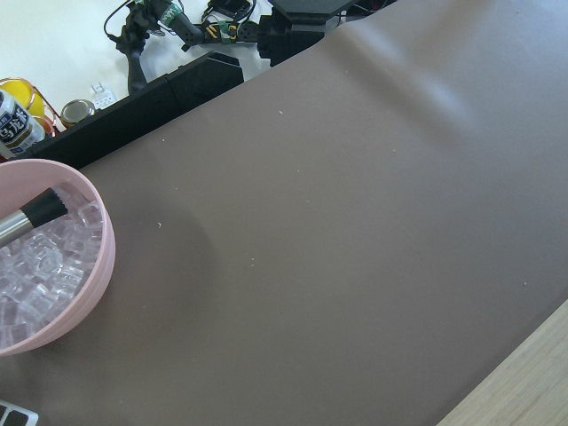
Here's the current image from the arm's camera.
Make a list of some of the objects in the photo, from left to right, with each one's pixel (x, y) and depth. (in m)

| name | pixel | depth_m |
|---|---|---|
| pink bowl | [19, 180] | 0.336 |
| white labeled can | [19, 130] | 0.389 |
| silver black muddler | [47, 206] | 0.332 |
| small metal can | [75, 110] | 0.416 |

